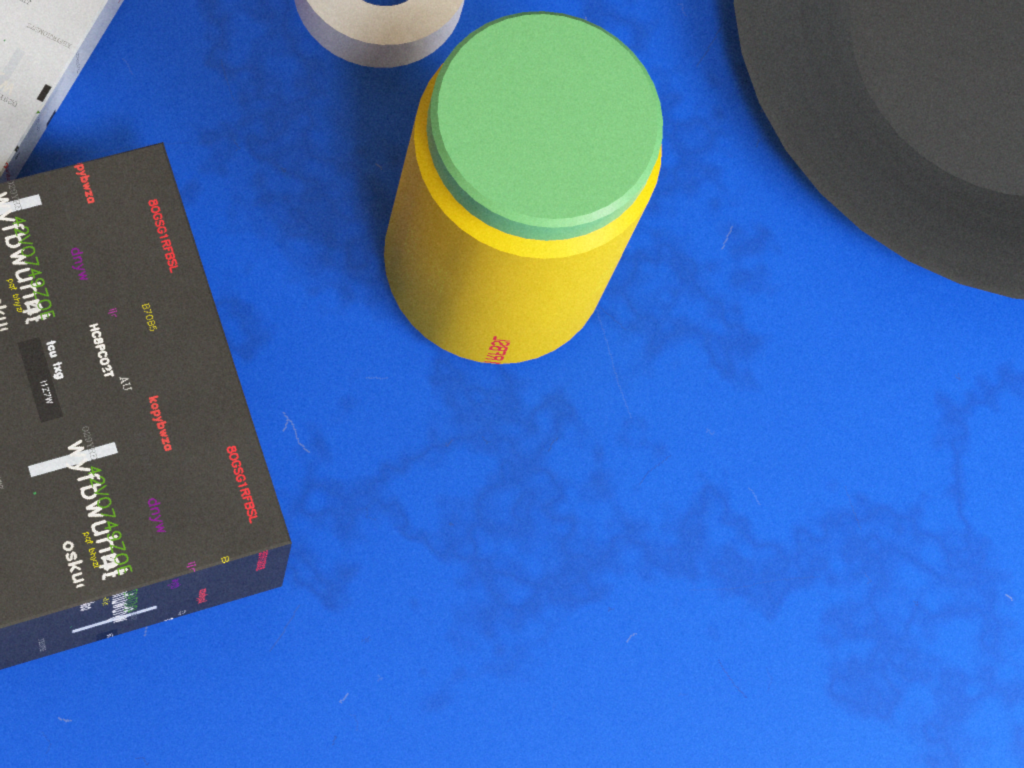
| the jar span across (centimeters) | 7.6 |
| the jar depth (centimeters) | 78.4 |
